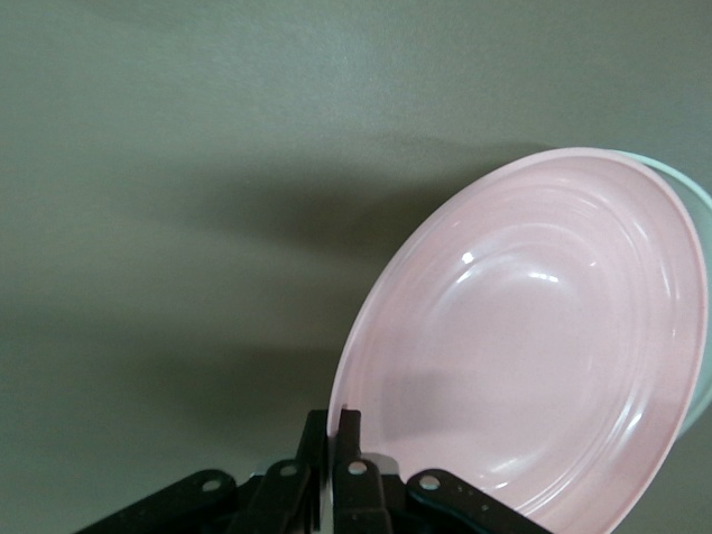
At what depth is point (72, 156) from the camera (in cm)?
20.6

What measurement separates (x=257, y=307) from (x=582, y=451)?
182 mm

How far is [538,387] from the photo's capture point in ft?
0.657

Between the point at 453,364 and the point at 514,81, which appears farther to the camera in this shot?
the point at 514,81

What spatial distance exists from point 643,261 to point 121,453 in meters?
0.293

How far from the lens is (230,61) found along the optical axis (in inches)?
7.82

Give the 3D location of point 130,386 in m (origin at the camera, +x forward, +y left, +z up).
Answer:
(0.241, 0.126, -0.067)

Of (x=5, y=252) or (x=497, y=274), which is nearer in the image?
(x=497, y=274)

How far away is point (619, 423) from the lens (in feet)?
0.696

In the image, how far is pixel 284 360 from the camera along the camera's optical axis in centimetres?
24.3

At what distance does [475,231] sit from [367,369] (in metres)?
0.068

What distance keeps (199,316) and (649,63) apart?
0.261 metres

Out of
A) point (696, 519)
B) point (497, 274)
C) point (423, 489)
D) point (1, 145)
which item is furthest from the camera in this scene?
point (696, 519)

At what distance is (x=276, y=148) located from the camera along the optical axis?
0.211 m

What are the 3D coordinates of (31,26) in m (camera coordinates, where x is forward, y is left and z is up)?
(0.190, 0.141, 0.104)

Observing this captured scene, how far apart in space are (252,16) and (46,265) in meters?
0.159

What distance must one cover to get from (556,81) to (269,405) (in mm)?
229

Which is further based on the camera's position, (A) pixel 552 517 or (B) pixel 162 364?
(B) pixel 162 364

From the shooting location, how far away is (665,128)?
220 millimetres

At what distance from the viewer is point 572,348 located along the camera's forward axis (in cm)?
19.8

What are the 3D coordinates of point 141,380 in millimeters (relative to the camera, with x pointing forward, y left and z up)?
(241, 119, -63)

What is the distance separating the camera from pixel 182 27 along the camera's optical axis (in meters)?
0.194

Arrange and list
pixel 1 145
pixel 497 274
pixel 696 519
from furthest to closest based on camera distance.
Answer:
pixel 696 519
pixel 1 145
pixel 497 274
